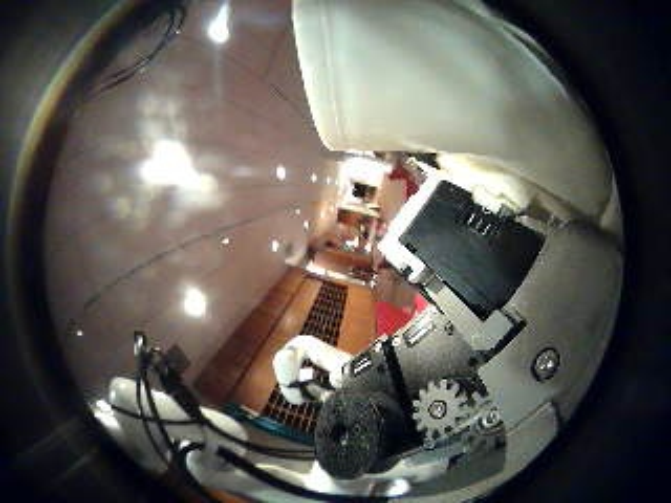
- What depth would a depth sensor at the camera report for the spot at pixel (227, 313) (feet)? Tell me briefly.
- Somewhere near 8.5 ft.
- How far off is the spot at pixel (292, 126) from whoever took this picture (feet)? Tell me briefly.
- About 9.4 ft.
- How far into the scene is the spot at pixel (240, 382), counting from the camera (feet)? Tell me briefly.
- The camera is 6.4 ft from the spot at pixel (240, 382).
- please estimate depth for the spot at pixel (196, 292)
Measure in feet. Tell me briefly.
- Somewhere near 6.1 ft.
